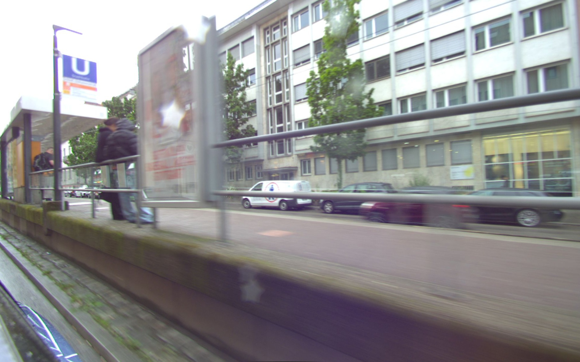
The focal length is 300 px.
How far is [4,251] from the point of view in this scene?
263 inches

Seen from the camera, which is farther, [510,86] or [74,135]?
[74,135]

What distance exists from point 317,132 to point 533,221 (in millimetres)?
12355

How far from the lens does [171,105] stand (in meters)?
3.15

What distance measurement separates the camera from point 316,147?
200 cm

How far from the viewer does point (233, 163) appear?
8.56ft

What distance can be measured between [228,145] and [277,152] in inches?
26.1

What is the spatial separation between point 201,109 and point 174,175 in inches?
29.8

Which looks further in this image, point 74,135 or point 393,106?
point 74,135

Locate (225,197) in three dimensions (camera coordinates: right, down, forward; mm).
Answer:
(-567, 156, 2832)

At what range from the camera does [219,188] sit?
253cm

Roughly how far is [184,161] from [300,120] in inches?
64.9

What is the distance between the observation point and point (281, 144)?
2180 mm

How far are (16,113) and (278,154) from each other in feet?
35.1

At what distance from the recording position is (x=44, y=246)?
21.8ft

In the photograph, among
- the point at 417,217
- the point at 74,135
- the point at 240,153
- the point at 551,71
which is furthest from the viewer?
the point at 74,135

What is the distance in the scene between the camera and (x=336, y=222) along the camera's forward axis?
1144cm

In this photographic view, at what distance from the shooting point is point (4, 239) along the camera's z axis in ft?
26.4

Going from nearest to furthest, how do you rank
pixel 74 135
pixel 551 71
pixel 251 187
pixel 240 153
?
pixel 551 71 < pixel 251 187 < pixel 240 153 < pixel 74 135

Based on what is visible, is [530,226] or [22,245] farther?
[530,226]

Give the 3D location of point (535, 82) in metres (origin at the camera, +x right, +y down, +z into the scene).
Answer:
(1.02, -0.39, 1.23)

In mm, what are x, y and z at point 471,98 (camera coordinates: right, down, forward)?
(833, -356, 1348)

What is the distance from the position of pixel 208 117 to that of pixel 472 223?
950 centimetres
